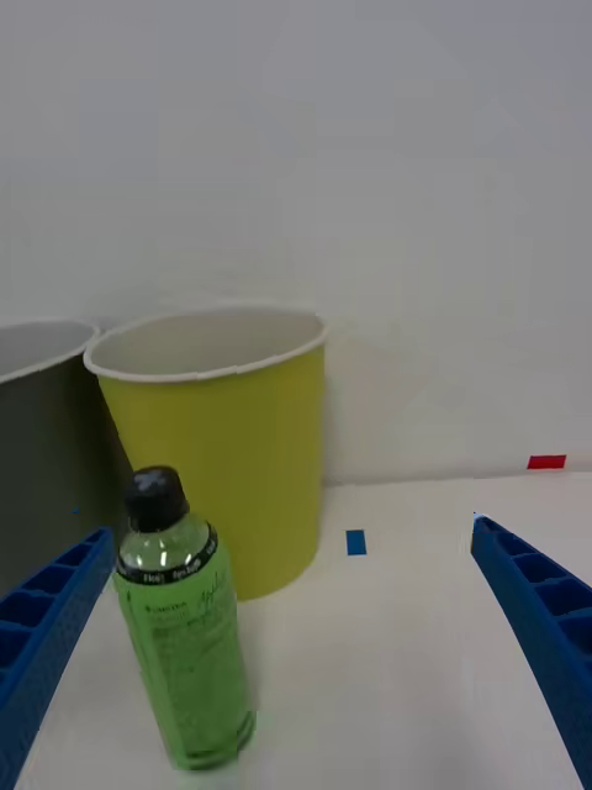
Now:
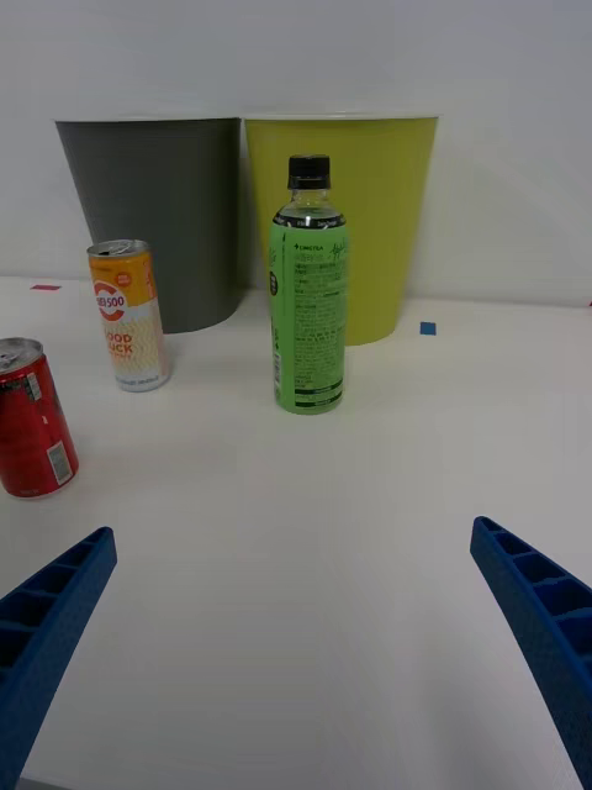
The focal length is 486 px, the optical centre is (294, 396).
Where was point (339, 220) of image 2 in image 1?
[205, 554]
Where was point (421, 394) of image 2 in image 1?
[358, 689]
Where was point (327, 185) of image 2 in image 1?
[182, 513]
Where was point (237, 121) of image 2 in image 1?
[86, 353]
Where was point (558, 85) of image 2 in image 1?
[450, 266]
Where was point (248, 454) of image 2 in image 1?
out of view
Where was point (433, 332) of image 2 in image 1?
[362, 549]
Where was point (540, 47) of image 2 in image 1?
[424, 232]
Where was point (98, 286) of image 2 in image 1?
out of view
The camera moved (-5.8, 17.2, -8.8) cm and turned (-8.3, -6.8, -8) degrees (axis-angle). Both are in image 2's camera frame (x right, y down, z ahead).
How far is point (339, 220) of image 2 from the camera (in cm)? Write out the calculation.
Same point in image 1: (205, 554)
Lens distortion: small
With the camera's turn undone = (205, 554) rotated by (8.3, 6.8, 8) degrees = (250, 468)
Shift in y = 468 - 220 = 248 px
Pixels from centre = 468 - 396 = 72 px
Depth = (focal length * move down - pixels from centre * move ahead) / shift = (486 * 17.2 - 72 * (-8.8)) / 248 = (8359.2 - (-633.6)) / 248 = 8992.8 / 248 = 36.3 cm
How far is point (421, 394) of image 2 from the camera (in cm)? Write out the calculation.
Same point in image 1: (358, 689)
Lens distortion: small
With the camera's turn undone = (358, 689) rotated by (8.3, 6.8, 8) degrees = (376, 614)
Shift in y = 614 - 394 = 220 px
Pixels from centre = 614 - 396 = 218 px
Depth = (focal length * move down - pixels from centre * move ahead) / shift = (486 * 17.2 - 218 * (-8.8)) / 220 = (8359.2 - (-1918.4)) / 220 = 10277.6 / 220 = 46.7 cm
